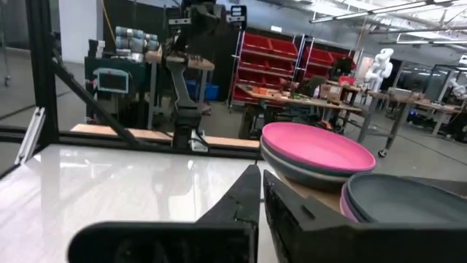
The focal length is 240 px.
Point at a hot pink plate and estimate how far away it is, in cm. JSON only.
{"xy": [317, 146], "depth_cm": 44.4}
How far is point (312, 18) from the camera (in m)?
4.83
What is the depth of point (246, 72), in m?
4.28
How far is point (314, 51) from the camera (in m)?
4.47
